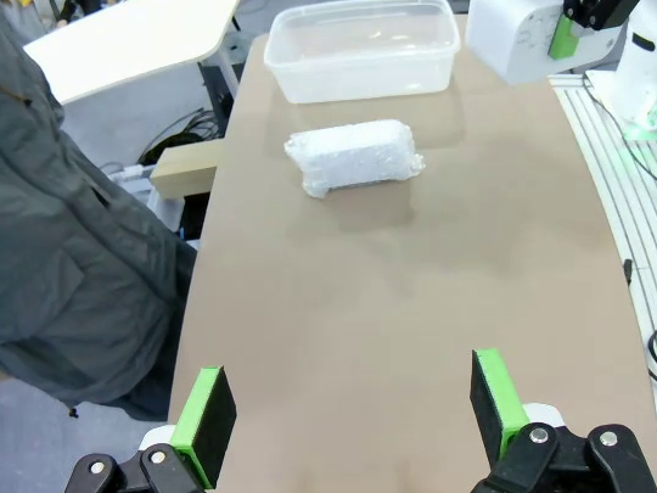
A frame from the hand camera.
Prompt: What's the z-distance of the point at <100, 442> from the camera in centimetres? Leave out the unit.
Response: 139.1

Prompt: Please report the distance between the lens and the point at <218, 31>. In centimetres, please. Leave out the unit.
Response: 99.7

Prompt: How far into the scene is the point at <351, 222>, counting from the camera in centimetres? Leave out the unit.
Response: 61.4

